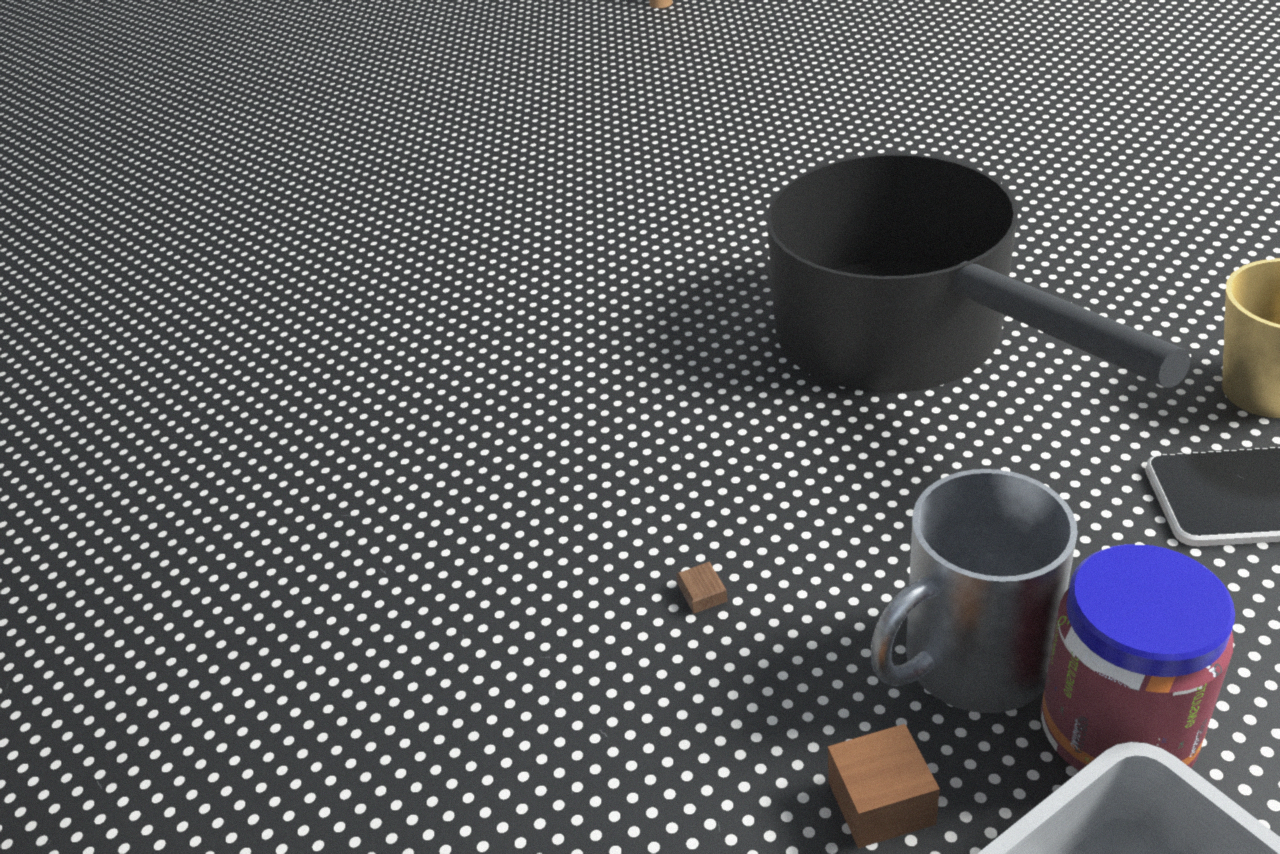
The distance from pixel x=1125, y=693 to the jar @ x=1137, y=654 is 2.3 centimetres.
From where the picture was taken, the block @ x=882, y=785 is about 53.6 centimetres away.
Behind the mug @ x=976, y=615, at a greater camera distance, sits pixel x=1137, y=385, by 22.6 centimetres.
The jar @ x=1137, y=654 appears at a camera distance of 49.3 centimetres.
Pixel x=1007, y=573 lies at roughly 62.5 centimetres from the camera.
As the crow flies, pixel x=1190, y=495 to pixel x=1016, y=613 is 20.7 centimetres.
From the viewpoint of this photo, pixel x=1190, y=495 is 68.2 centimetres away.
